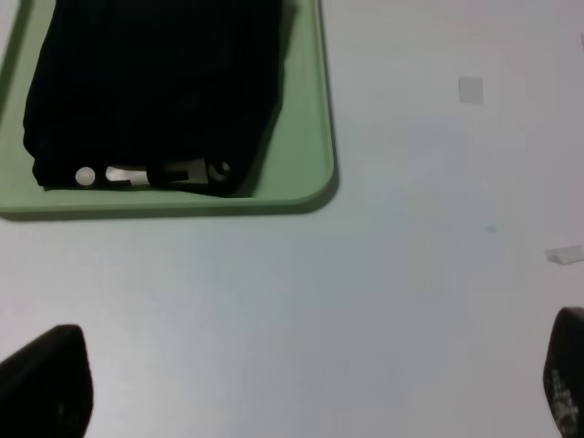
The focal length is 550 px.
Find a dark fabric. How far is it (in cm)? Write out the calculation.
Position in the image: (144, 82)
Endpoints: (31, 88), (277, 98)
Span in pixels = √((277 - 31)² + (98 - 88)²) = 246 px
Actual span ≈ 17.0 cm
Depth = focal length · actual span / span in pixels = 550 · 17.0 / 246 = 38.0 cm
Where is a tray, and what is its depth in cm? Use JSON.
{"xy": [293, 178], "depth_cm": 39.8}
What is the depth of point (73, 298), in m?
0.351
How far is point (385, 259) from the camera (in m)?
0.373
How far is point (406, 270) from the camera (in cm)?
37.0
